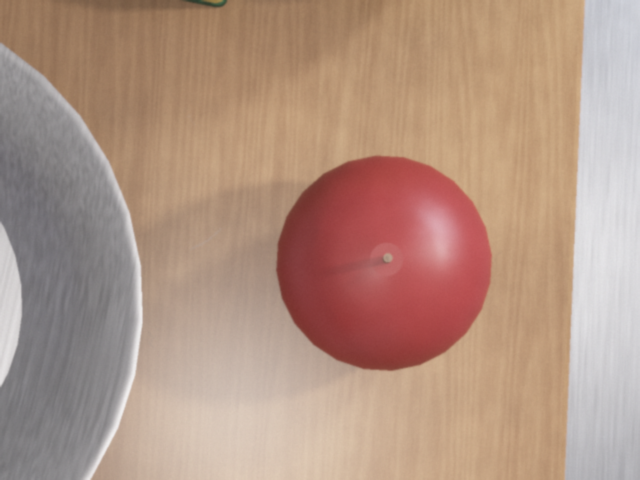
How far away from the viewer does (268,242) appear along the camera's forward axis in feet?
1.488

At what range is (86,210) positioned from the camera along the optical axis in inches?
17.21

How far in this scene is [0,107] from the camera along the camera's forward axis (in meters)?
0.441

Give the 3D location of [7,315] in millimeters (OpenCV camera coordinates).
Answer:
(-104, 25, 450)

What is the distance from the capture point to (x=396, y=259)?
39.1cm

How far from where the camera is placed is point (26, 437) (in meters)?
0.440

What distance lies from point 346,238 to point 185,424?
100 millimetres

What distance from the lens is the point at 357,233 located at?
39.3cm

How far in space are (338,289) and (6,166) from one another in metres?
0.127

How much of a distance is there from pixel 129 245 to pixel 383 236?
3.47 inches

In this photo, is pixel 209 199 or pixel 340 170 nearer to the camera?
pixel 340 170

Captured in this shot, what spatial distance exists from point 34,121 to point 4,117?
0.011 metres

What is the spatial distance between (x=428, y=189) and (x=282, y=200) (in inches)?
2.74

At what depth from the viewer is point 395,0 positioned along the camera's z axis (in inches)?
18.01

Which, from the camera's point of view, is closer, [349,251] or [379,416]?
[349,251]

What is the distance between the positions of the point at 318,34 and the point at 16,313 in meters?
0.138

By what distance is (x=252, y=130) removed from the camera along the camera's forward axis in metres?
0.456

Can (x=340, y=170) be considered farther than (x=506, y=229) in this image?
No

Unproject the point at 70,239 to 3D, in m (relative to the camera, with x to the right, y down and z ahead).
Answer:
(-0.081, 0.000, 0.441)

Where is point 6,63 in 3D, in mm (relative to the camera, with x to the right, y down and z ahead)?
(-101, -57, 435)

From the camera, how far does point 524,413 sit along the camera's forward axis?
449mm
